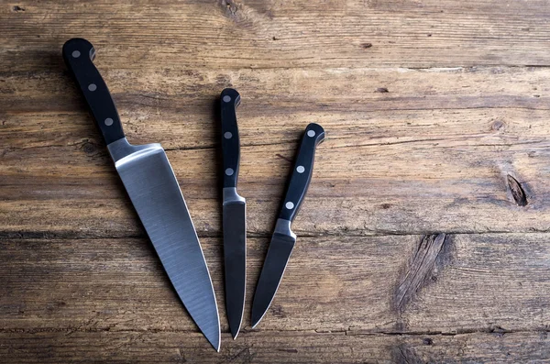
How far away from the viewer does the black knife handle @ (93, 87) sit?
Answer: The depth is 36.1 inches.
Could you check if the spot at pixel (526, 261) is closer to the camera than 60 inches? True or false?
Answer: True.
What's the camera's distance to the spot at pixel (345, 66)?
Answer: Estimated at 39.2 inches.
